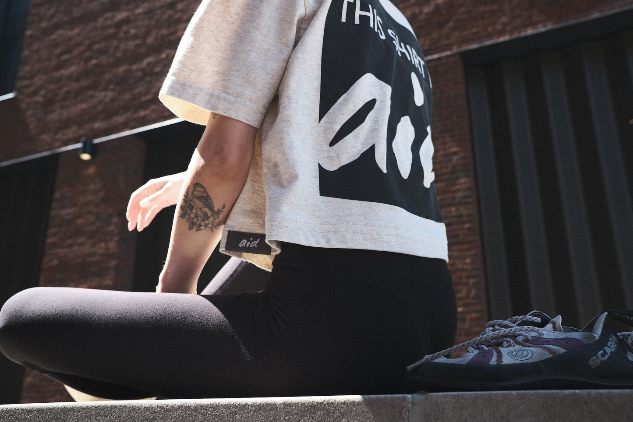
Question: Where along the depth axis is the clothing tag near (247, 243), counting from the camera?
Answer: approximately 95.2 cm

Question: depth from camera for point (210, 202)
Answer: approximately 96.4 cm

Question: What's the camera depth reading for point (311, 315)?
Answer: approximately 87.4 cm

